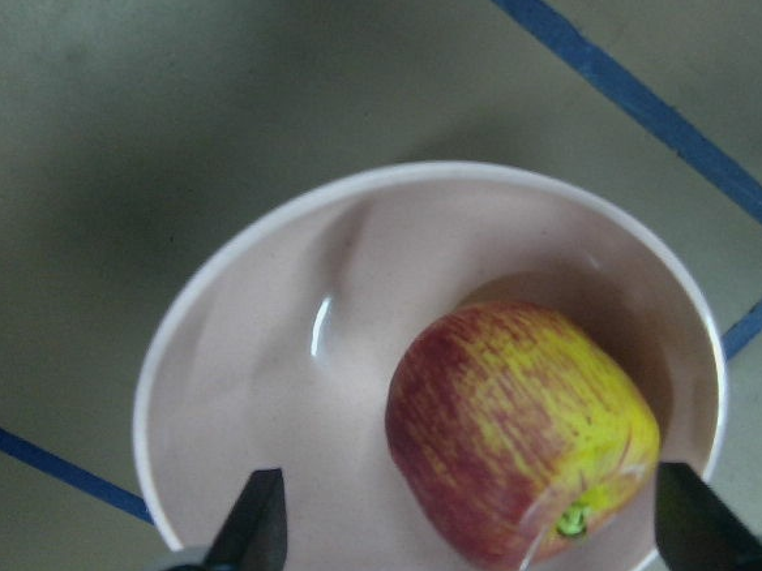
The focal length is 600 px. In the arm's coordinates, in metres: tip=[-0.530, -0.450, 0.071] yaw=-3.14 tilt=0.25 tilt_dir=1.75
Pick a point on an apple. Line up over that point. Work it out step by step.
Apple: at (519, 430)
Going straight down, the gripper lands at: (465, 479)
Error right in the picture: about 0.014 m
Error up in the picture: about 0.016 m
Picture right, in the arm's axes = (cos(yaw), sin(yaw)) = (cos(-3.14), sin(-3.14)) = (-1.000, -0.002)
Picture up, in the arm's axes = (-sin(yaw), cos(yaw)) = (0.002, -1.000)
Move = error right * picture right + error up * picture up = 0.014 * (-1.000, -0.002) + 0.016 * (0.002, -1.000) = (-0.014, -0.016) m
Goal = tip + move = (-0.530, -0.450) + (-0.014, -0.016) = (-0.544, -0.466) m
Length of the move = sqrt((-0.014)^2 + (-0.016)^2) = 0.021 m
Lined up before the move (within 0.02 m)? 0.021 >= 0.02, so no
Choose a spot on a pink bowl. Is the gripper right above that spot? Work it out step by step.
Pink bowl: at (257, 378)
Going straight down, the gripper lands at: (465, 479)
Error right in the picture: about -0.063 m
Error up in the picture: about 0.005 m
Picture right, in the arm's axes = (cos(yaw), sin(yaw)) = (cos(-3.14), sin(-3.14)) = (-1.000, -0.002)
Picture up, in the arm's axes = (-sin(yaw), cos(yaw)) = (0.002, -1.000)
Move = error right * picture right + error up * picture up = -0.063 * (-1.000, -0.002) + 0.005 * (0.002, -1.000) = (0.063, -0.005) m
Goal = tip + move = (-0.530, -0.450) + (0.063, -0.005) = (-0.467, -0.455) m
Length of the move = sqrt(0.063^2 + (-0.005)^2) = 0.063 m
Lined up (within 0.02 m)? 0.063 >= 0.02, so no
